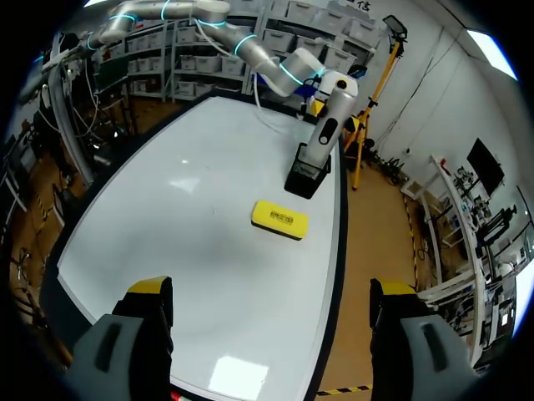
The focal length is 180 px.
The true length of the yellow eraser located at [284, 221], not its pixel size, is 11 centimetres.
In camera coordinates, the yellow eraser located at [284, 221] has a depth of 34 centimetres.
